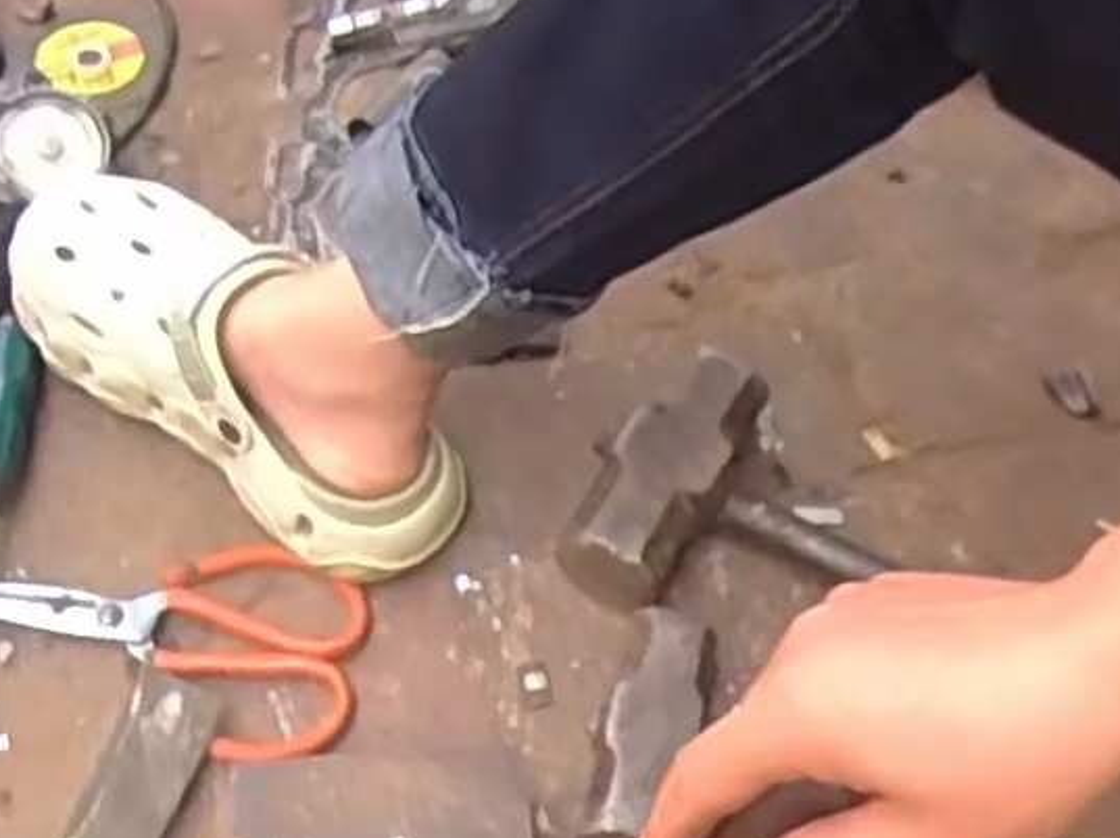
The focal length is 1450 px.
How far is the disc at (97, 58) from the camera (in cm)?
85.6
